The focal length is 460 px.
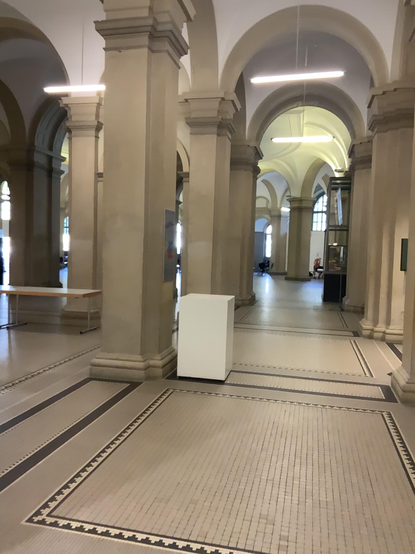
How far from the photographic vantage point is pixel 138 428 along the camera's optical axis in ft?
13.2

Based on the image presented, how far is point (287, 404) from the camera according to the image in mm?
4762

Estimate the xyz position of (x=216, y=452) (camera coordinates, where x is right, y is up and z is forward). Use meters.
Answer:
(0.07, -1.41, 3.60)

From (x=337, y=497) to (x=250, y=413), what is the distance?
155 centimetres

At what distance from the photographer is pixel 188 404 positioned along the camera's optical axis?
4688 millimetres

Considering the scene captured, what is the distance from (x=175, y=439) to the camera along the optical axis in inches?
151

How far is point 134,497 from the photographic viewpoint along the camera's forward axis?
291 cm

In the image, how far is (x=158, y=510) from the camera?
2770 mm

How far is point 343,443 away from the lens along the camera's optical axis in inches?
151

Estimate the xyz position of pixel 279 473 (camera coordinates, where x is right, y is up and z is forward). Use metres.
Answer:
(0.51, -1.43, 3.27)

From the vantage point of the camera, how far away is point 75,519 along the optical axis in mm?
2658

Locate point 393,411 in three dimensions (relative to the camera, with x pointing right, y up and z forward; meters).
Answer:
(1.86, -1.40, 4.62)

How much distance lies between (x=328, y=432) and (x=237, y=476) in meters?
1.18

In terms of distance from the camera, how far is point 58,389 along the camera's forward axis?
4.96m
